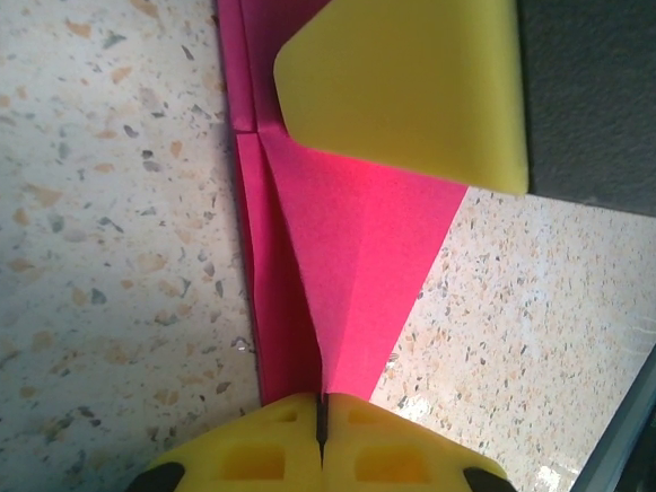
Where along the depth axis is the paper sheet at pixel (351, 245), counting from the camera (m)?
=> 0.100
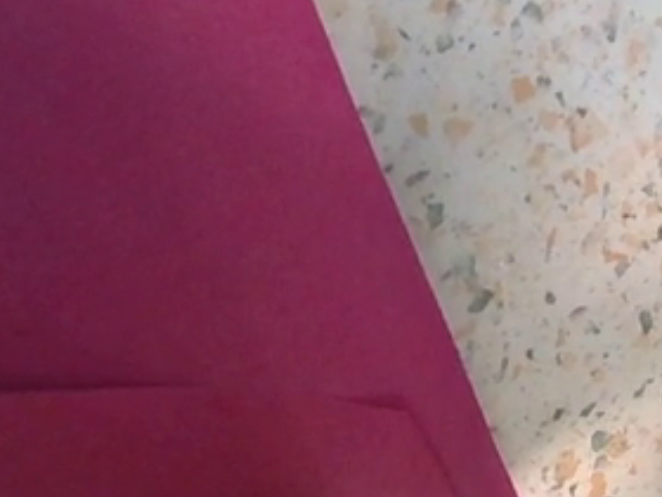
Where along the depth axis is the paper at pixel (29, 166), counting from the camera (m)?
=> 0.075
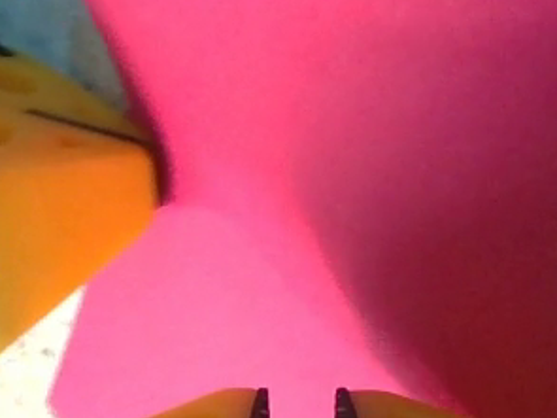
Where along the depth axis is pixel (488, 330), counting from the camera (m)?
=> 0.091
